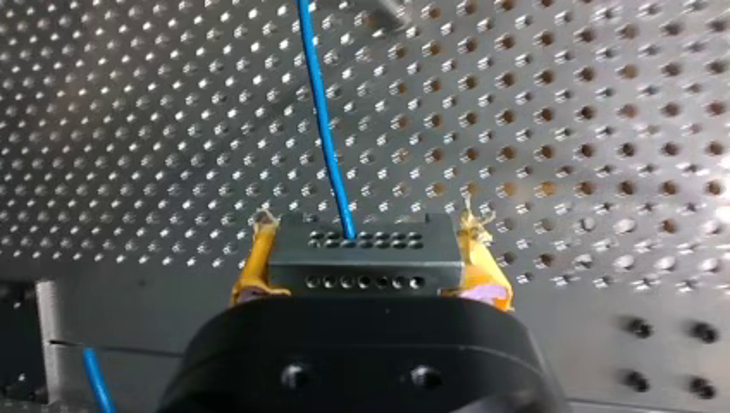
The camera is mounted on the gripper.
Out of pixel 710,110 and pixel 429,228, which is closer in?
pixel 429,228
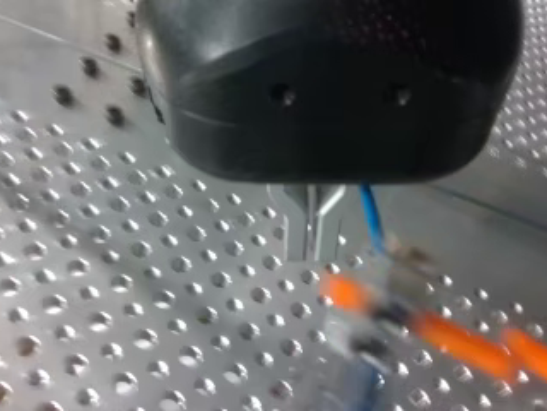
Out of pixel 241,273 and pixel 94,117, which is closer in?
pixel 241,273
